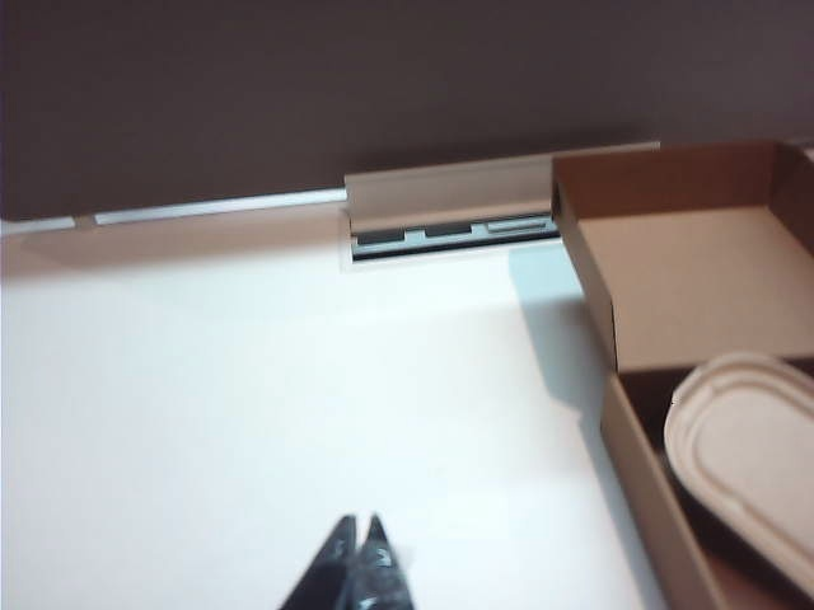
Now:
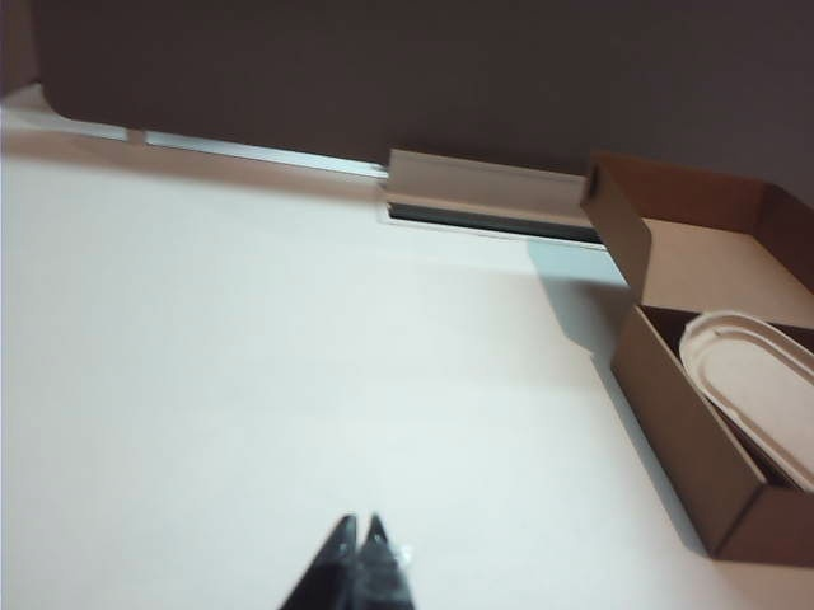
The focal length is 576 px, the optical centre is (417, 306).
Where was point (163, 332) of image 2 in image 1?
[107, 504]
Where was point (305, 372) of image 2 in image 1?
[254, 528]
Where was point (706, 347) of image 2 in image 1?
[701, 413]
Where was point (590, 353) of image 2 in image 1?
[578, 416]
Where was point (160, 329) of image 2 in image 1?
[104, 501]
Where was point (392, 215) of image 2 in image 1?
[356, 256]
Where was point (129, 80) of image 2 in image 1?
[57, 170]
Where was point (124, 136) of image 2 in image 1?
[72, 223]
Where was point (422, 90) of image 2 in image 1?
[362, 104]
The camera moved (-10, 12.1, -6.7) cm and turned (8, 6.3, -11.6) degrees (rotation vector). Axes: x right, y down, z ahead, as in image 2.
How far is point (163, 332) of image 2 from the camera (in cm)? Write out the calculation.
Match in image 1: (107, 504)
Lens distortion: small
Without the rotation = (107, 504) rotated by (-8, -6.3, 11.6) degrees = (-48, 534)
Parallax in x = -48 − 163 = -211 px
Pixels from centre = -48 − 417 = -465 px
Depth = (focal length × move right − pixels from centre × move ahead) ÷ parallax = (576 × (-10) − (-465) × (-6.7)) ÷ (-211) = (-5760 − 3115.5) ÷ (-211) = -8875.5 ÷ (-211) = 42.1 cm
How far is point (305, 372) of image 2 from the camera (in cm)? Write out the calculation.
Match in image 1: (254, 528)
Lens distortion: small
Without the rotation = (254, 528) rotated by (-8, -6.3, 11.6) degrees = (115, 589)
Parallax in y = 589 − 372 = 217 px
Pixels from centre = 589 − 306 = 283 px
Depth = (focal length × move down − pixels from centre × move ahead) ÷ parallax = (576 × 12.1 − 283 × (-6.7)) ÷ 217 = (6969.6 − (-1896.1)) ÷ 217 = 8865.7 ÷ 217 = 40.9 cm
